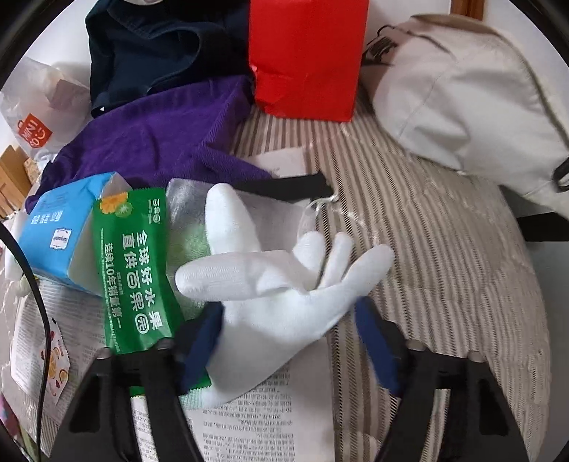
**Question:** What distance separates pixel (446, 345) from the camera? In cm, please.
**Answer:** 10.3 cm

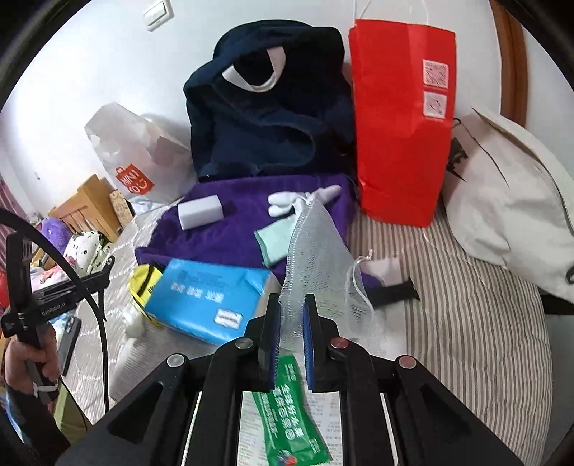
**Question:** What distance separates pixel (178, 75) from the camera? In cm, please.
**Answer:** 38.9 cm

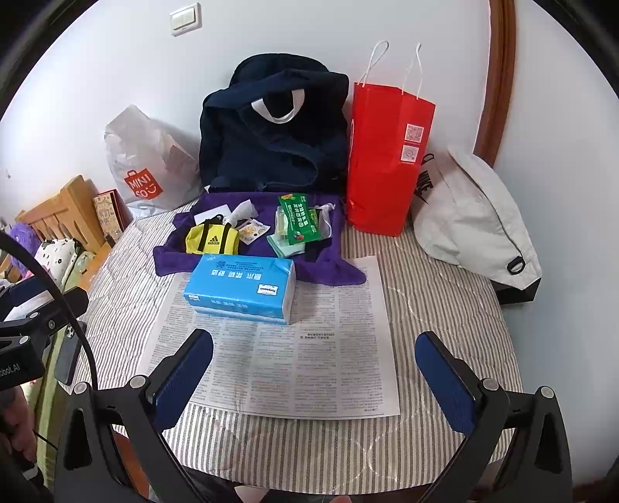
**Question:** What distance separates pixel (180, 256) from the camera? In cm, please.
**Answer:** 39.1 cm

